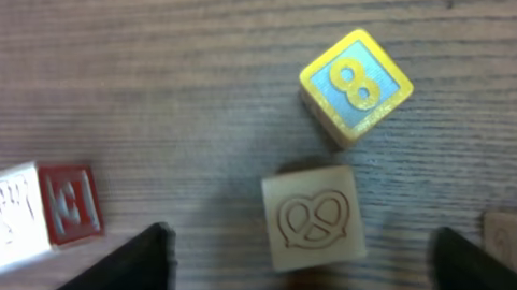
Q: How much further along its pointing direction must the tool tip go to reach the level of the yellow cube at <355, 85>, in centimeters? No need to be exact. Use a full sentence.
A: The remaining forward travel before the fingers are even with the yellow cube at <355, 85> is 4 cm.
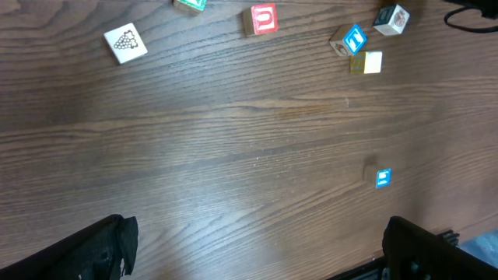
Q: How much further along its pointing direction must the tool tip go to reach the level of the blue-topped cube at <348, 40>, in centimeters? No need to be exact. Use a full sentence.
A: The remaining forward travel before the fingers are even with the blue-topped cube at <348, 40> is 29 cm.
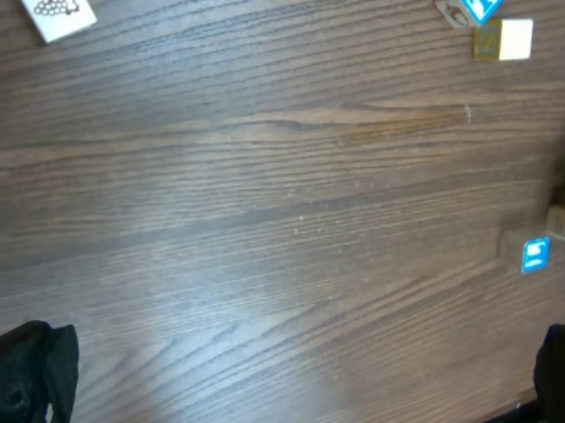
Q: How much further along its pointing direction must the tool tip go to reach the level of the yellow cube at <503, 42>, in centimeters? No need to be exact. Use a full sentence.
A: The remaining forward travel before the fingers are even with the yellow cube at <503, 42> is 30 cm.
